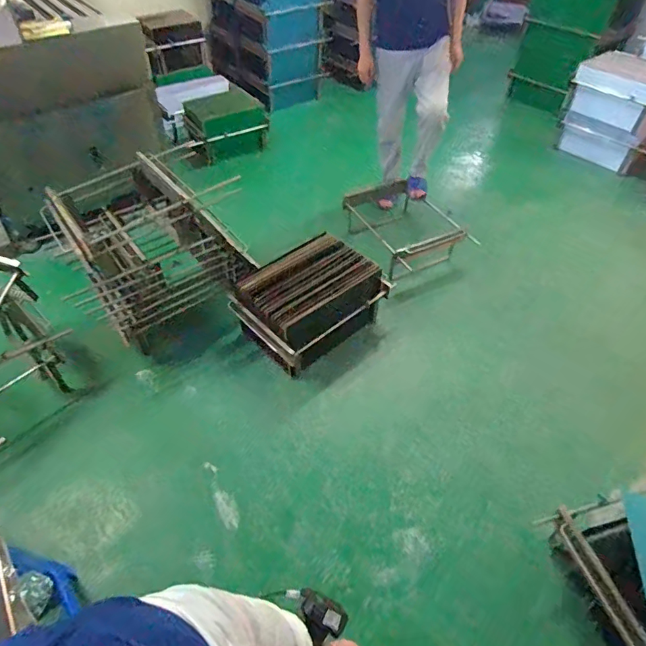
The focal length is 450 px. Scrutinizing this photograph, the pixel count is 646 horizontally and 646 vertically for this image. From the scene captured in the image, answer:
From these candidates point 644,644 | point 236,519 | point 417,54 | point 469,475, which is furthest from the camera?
point 417,54

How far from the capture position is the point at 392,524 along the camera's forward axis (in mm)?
1476

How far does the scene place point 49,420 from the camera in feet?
5.633

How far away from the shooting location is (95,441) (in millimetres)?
1759

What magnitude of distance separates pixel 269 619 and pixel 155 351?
153.6 cm

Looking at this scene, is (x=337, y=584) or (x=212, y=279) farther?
(x=212, y=279)

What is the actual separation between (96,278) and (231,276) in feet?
1.738

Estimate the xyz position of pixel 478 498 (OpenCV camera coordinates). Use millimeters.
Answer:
(516, 584, 1542)

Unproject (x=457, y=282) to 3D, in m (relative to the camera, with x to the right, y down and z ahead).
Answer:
(0.627, -0.188, 2.113)

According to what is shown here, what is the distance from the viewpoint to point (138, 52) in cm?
227.3

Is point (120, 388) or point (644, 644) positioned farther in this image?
point (120, 388)

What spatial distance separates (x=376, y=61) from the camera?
2165 mm

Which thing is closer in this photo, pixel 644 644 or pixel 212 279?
pixel 644 644

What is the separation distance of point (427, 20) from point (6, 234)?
231.4 cm

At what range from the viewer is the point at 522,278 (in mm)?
2182

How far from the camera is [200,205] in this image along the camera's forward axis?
65.63 inches

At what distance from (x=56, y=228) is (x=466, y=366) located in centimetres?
171.0

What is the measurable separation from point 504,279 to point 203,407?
1.467m

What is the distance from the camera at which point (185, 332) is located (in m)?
1.875

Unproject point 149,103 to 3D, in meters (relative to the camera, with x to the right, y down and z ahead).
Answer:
(-0.984, -1.250, 2.476)

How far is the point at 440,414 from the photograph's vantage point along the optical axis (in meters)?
1.765

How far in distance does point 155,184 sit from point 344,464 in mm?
1292

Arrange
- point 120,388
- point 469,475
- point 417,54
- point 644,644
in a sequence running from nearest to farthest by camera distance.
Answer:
point 644,644 < point 469,475 < point 120,388 < point 417,54
